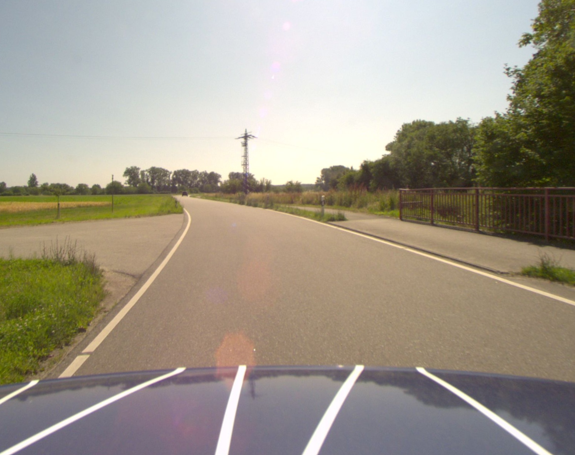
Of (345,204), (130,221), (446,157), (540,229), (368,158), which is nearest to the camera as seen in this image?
(540,229)

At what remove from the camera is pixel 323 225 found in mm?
14513

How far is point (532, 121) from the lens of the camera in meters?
9.87

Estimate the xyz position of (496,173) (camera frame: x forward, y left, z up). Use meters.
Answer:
(10.99, -6.02, 1.65)

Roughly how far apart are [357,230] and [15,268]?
10.1 metres

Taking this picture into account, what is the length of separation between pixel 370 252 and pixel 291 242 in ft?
8.14

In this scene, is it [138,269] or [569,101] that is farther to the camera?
[569,101]

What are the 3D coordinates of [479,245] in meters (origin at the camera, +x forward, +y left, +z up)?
(9.19, -4.56, -0.37)

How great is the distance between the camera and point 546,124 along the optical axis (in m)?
9.19

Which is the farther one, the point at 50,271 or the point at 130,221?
the point at 130,221

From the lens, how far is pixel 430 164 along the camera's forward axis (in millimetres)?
62668

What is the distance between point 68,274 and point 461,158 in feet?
235

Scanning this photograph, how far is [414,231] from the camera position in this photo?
1202 centimetres

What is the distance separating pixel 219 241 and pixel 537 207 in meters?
8.97

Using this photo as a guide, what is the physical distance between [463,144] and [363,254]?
2384 inches

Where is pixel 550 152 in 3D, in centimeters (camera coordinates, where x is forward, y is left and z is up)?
(985, -674, 201)

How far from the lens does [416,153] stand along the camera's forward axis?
60.2 meters

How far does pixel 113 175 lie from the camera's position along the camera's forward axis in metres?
33.3

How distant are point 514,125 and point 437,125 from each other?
6530 centimetres

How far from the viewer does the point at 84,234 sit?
1336 cm

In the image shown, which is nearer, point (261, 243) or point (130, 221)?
point (261, 243)

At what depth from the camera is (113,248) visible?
32.9 feet

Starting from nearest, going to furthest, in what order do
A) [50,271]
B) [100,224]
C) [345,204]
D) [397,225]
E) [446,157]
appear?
[50,271] < [397,225] < [100,224] < [345,204] < [446,157]
